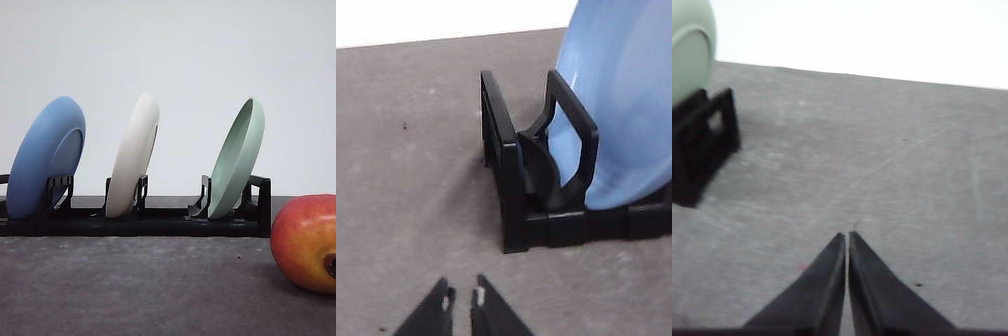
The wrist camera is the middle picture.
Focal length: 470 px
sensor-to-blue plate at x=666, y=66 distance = 30.0 centimetres.
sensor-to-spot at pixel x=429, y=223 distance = 32.8 centimetres.
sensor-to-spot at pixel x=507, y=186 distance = 28.0 centimetres.
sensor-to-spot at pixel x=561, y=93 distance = 33.5 centimetres.
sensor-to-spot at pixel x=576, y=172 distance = 30.2 centimetres.
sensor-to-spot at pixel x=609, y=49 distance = 37.3 centimetres.
